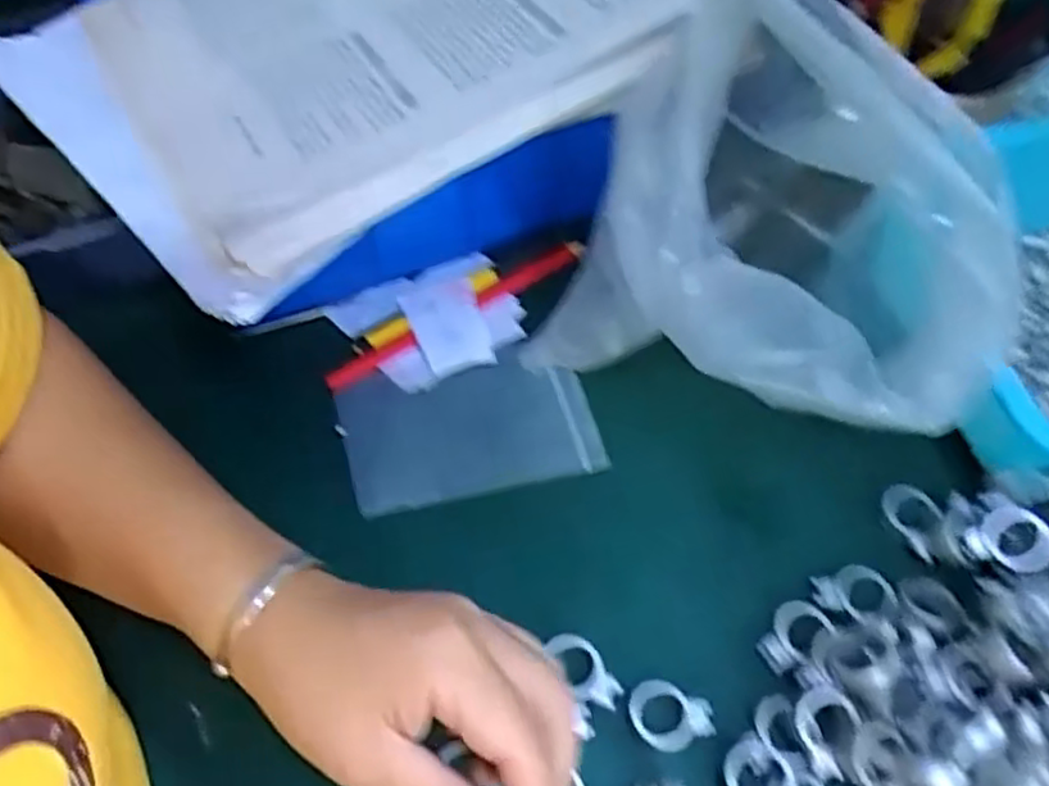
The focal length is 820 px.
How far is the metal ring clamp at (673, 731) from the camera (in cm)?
34.5
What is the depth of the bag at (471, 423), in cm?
42.2
